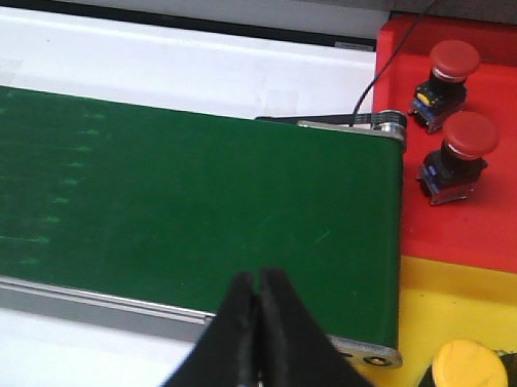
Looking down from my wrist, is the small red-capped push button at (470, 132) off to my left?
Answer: No.
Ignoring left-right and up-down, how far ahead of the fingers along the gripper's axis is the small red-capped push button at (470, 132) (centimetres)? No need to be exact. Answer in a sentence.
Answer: The approach-axis offset between the TCP and the small red-capped push button at (470, 132) is 25 centimetres.
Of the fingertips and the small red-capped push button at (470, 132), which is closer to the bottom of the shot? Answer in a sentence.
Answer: The fingertips are nearer the bottom of the shot than the small red-capped push button at (470, 132).
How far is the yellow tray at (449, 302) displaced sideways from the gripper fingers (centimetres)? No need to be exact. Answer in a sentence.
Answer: The lateral move that lines the hand up with the yellow tray at (449, 302) is 14 centimetres to the right.
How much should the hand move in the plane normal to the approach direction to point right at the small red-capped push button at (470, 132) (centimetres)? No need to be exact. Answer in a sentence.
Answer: Move the gripper 15 centimetres to the right and 3 centimetres down.
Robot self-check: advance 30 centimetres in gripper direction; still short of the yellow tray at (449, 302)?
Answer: No.
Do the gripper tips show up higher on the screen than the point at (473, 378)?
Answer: Yes.
